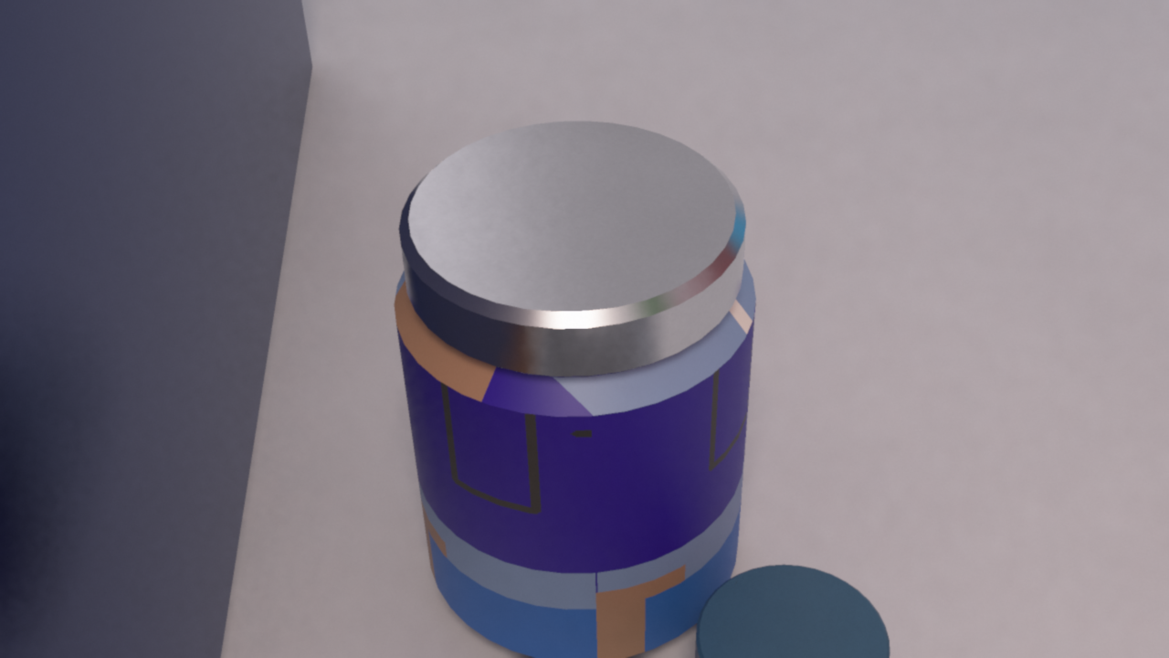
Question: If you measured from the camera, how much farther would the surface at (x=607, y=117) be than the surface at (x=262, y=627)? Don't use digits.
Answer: Sixteen centimetres

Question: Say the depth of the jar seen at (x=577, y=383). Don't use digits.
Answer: Twenty-five centimetres

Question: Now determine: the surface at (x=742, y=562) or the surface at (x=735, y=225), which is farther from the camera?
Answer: The surface at (x=742, y=562)

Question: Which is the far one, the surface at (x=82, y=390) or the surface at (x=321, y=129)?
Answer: The surface at (x=321, y=129)

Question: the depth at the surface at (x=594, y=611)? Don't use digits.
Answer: Twenty-eight centimetres

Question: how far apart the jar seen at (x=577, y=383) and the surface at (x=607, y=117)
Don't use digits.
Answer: Twenty-three centimetres

